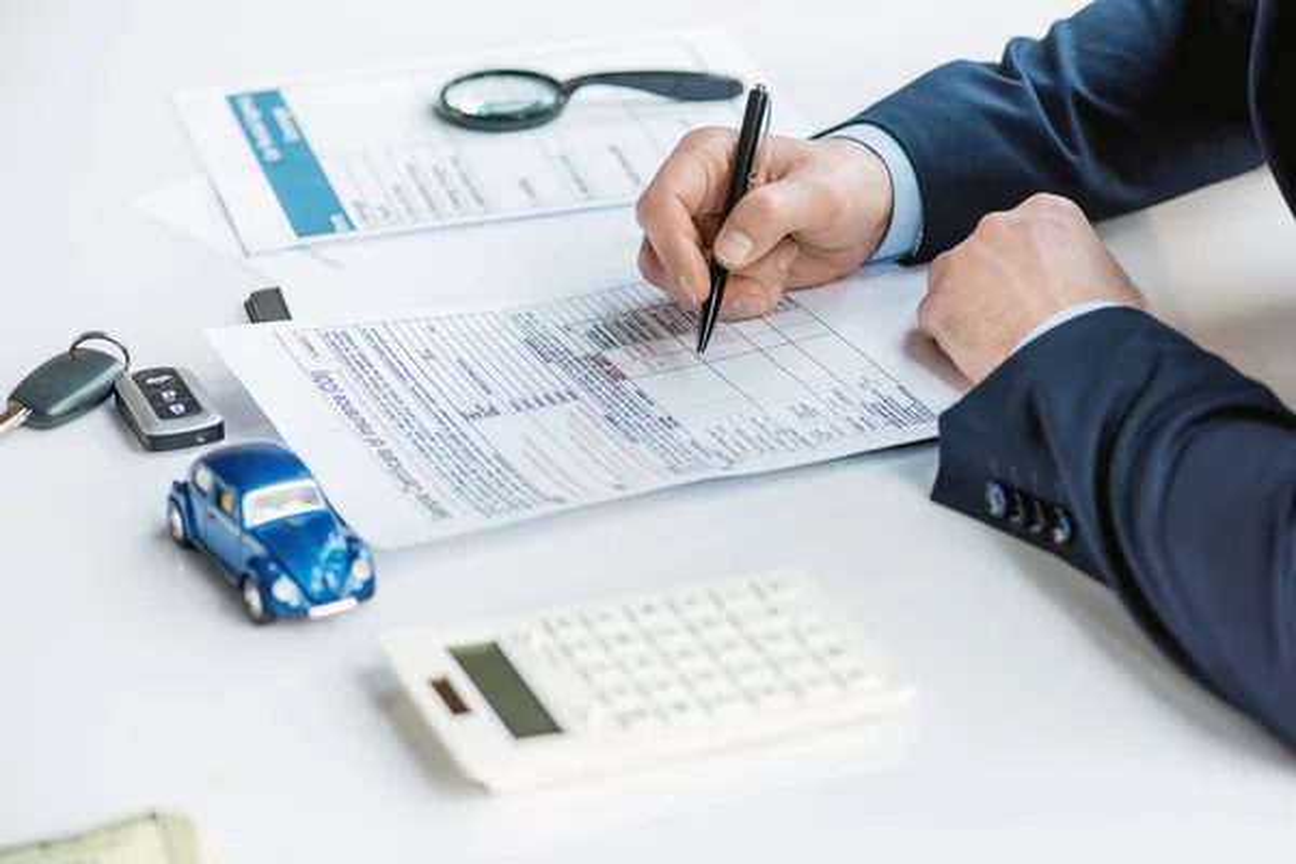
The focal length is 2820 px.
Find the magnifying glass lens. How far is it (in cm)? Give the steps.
Pixel: (502, 96)
Opposite edges: (446, 96), (556, 93)
Size in the image = sqrt((556 - 446)^2 + (96 - 93)^2) = 110 px
Actual size ≈ 5.6 cm
Depth = focal length * actual size / size in the image = 2820 * 5.6 / 110 = 143.6 cm
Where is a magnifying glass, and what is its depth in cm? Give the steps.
Pixel: (554, 96)
Opposite edges: (435, 106), (739, 81)
Size in the image = sqrt((739 - 435)^2 + (106 - 81)^2) = 305 px
Actual size ≈ 15.5 cm
Depth = focal length * actual size / size in the image = 2820 * 15.5 / 305 = 143.3 cm
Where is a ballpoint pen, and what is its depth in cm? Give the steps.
Pixel: (731, 201)
Opposite edges: (698, 357), (761, 85)
Size in the image = sqrt((761 - 698)^2 + (357 - 85)^2) = 279 px
Actual size ≈ 12.3 cm
Depth = focal length * actual size / size in the image = 2820 * 12.3 / 279 = 124.3 cm
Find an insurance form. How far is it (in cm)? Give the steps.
Pixel: (586, 400)
Opposite edges: (275, 420), (955, 374)
Size in the image = sqrt((955 - 275)^2 + (420 - 374)^2) = 682 px
Actual size ≈ 28.4 cm
Depth = focal length * actual size / size in the image = 2820 * 28.4 / 682 = 117.4 cm
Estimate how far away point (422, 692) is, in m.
0.996
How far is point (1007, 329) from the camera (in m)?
1.201
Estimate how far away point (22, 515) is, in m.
1.102
